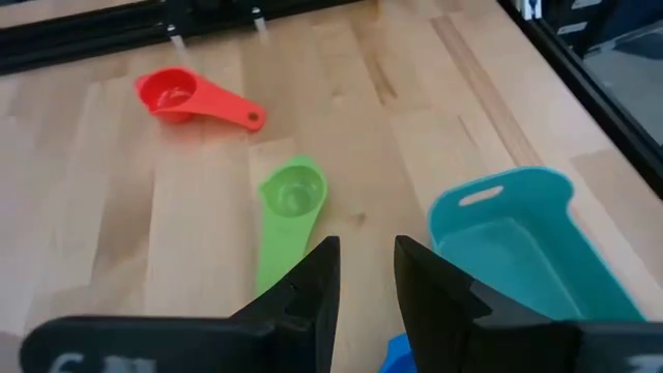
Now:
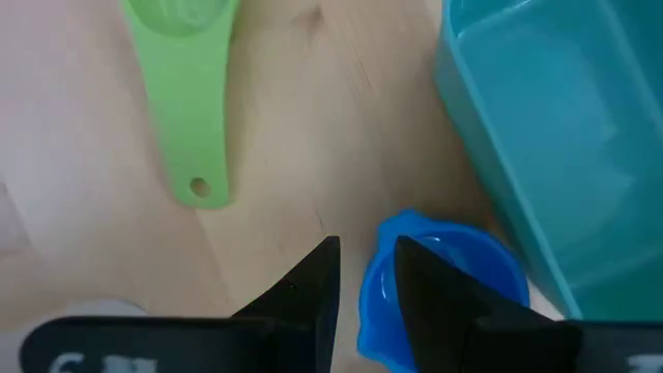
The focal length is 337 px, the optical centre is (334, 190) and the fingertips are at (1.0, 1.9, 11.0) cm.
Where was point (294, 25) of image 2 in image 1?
[349, 221]
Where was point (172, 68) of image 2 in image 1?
[279, 234]
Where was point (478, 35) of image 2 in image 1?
[452, 241]
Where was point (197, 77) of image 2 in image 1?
[292, 240]
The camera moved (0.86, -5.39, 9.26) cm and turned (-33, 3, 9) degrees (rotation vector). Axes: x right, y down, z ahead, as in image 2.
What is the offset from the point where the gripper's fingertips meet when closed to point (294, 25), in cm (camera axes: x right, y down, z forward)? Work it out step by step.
Same point in image 1: (349, 221)
Lens distortion: small
Without the rotation = (349, 221) rotated by (33, -3, -9) degrees = (320, 12)
Parallax in x = 320 - 294 = 26 px
Pixels from centre = 320 - 334 = -14 px
Depth = (focal length × move right - pixels from centre × move ahead) / parallax = (337 × 0.86 - (-14) × 9.26) / 26 = (289.82 - (-129.64)) / 26 = 419.46 / 26 = 16.1 cm
Right of the camera = (x - centre x) × depth / focal length = (294 - 334) × 16.1 / 337 = -1.9 cm
Down from the camera = (y - centre y) × depth / focal length = (25 - 190) × 16.1 / 337 = -7.9 cm
Offset = (right, down, depth) - fingertips = (-1.9, -7.9, 16.1) - (1.0, 1.9, 11.0) = (-2.9, -9.8, 5.1) cm
Between the fingers? no
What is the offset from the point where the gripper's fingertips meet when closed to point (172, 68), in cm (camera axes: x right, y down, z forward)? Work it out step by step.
Same point in image 1: (279, 234)
Lens distortion: small
Without the rotation = (279, 234) rotated by (33, -3, -9) degrees = (246, 40)
Parallax in x = 246 - 172 = 74 px
Pixels from centre = 246 - 334 = -88 px
Depth = (focal length × move right - pixels from centre × move ahead) / parallax = (337 × 0.86 - (-88) × 9.26) / 74 = (289.82 - (-814.88)) / 74 = 1104.7 / 74 = 14.9 cm
Right of the camera = (x - centre x) × depth / focal length = (172 - 334) × 14.9 / 337 = -7.2 cm
Down from the camera = (y - centre y) × depth / focal length = (68 - 190) × 14.9 / 337 = -5.4 cm
Offset = (right, down, depth) - fingertips = (-7.2, -5.4, 14.9) - (1.0, 1.9, 11.0) = (-8.2, -7.3, 3.9) cm
Between the fingers? no
